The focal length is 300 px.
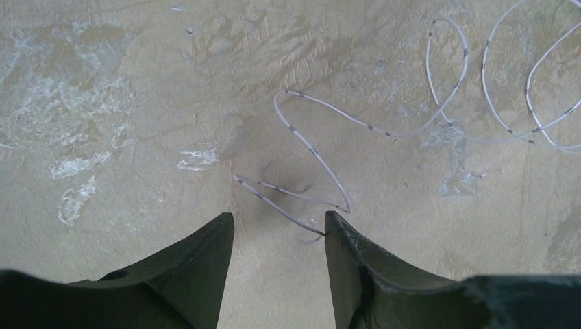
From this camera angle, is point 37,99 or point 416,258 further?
point 416,258

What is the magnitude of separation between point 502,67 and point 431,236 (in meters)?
0.123

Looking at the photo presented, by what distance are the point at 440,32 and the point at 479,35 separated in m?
0.027

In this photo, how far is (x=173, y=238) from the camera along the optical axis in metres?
0.182

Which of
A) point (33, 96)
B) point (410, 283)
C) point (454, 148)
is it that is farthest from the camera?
point (454, 148)

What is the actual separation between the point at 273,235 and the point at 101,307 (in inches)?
5.78

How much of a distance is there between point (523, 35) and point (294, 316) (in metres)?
0.243

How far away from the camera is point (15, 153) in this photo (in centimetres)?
16.2

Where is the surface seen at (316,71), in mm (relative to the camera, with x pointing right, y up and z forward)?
(13, 58, 177)

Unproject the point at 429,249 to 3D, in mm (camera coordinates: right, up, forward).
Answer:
(96, -59, 210)

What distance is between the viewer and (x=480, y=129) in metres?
0.199

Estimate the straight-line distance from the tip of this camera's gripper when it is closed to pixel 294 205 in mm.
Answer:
42

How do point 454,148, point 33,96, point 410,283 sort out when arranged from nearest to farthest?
point 410,283 < point 33,96 < point 454,148

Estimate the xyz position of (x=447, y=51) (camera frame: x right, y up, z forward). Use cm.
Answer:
(9.8, 7.4, 18.7)

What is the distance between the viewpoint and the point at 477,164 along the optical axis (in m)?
0.203

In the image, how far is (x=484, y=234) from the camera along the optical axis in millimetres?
214

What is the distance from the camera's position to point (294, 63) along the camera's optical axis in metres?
0.175

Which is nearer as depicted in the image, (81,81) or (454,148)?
(81,81)

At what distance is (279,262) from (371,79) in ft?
0.432

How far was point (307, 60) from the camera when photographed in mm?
176

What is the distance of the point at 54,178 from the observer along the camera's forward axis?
0.546 ft

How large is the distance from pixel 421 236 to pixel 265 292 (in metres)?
0.115

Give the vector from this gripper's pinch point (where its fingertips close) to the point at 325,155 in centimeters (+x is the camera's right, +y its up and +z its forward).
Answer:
(2.7, 3.3, 3.9)

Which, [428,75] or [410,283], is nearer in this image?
[410,283]

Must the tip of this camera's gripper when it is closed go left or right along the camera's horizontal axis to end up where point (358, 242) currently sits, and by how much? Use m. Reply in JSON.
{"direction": "right", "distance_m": 0.029}

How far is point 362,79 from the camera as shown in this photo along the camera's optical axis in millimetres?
182

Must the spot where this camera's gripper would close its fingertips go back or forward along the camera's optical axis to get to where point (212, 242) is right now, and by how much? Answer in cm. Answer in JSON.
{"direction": "back", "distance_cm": 4.6}
